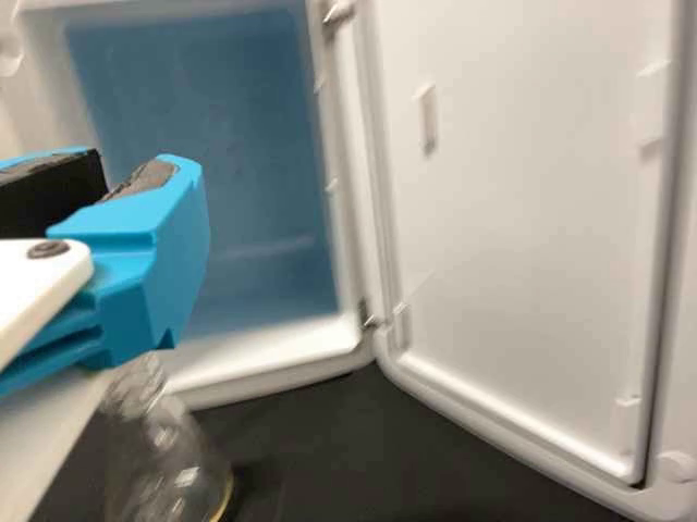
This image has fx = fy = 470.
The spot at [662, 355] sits 0.242m from the camera.
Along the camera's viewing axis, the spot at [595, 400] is 0.285m out.
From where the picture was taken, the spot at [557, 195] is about 0.263m away.
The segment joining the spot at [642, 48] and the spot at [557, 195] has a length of 0.079m.
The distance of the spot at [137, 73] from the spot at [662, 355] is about 0.556m.
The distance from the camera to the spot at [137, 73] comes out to 0.538m.
